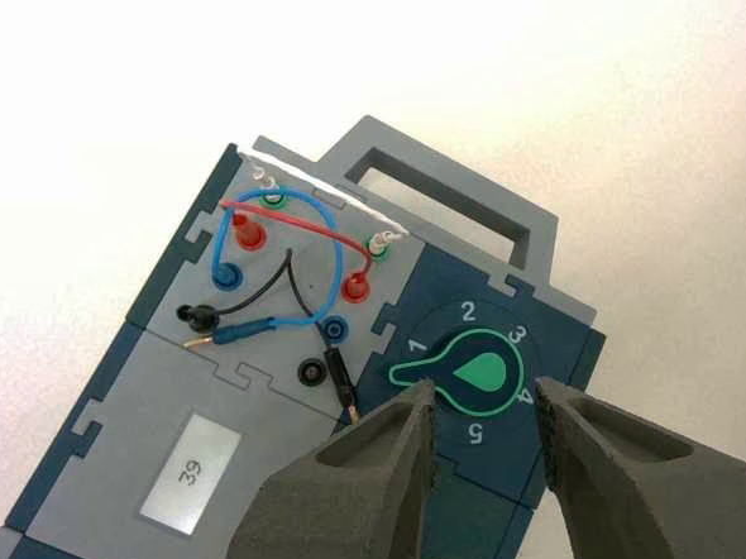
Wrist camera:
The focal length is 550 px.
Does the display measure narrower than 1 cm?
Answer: No
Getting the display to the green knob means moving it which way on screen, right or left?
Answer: right
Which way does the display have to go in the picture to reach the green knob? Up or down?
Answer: up
